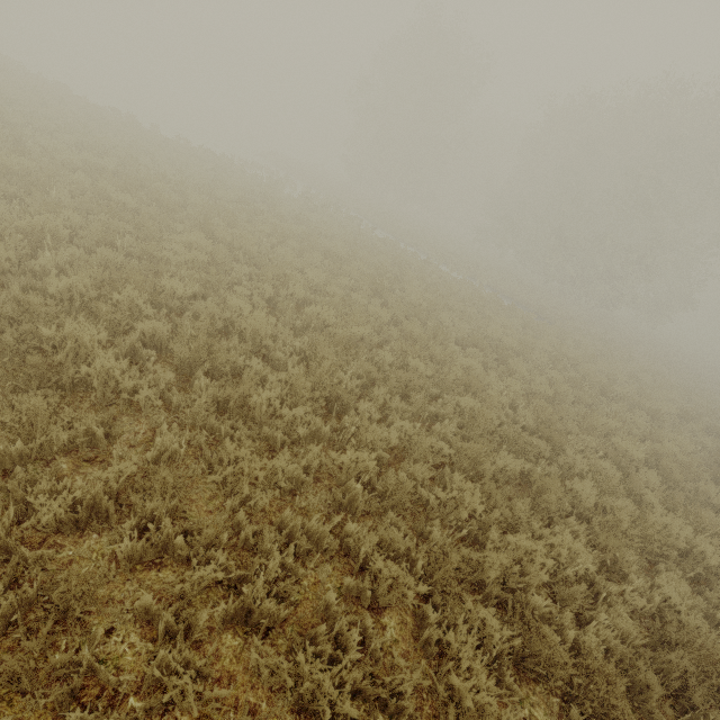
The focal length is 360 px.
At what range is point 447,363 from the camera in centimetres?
882

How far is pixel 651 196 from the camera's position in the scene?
81.8 ft

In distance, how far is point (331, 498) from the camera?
426cm

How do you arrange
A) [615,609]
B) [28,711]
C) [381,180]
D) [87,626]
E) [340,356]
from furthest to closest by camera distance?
[381,180] → [340,356] → [615,609] → [87,626] → [28,711]

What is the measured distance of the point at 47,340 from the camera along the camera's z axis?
4.27 meters

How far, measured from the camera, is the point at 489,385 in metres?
8.98

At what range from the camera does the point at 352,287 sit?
11109mm

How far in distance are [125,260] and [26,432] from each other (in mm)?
4659

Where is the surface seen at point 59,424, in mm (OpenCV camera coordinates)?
(-2811, 604, 3363)

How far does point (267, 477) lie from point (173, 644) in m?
1.77

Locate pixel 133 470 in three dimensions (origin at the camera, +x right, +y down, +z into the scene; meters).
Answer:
(-2.22, 1.09, 3.53)

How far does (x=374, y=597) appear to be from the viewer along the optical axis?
3537 mm

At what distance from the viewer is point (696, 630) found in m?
4.51

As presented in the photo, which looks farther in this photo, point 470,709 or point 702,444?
point 702,444

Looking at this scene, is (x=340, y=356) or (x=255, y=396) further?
(x=340, y=356)

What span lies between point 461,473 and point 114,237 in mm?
7724

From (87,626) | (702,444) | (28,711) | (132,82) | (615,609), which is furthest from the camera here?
(132,82)

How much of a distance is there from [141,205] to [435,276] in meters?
11.4

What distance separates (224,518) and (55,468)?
1530 millimetres

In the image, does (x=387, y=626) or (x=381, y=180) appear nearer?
(x=387, y=626)

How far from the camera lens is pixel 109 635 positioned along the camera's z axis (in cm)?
261

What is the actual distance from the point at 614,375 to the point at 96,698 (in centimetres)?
1637
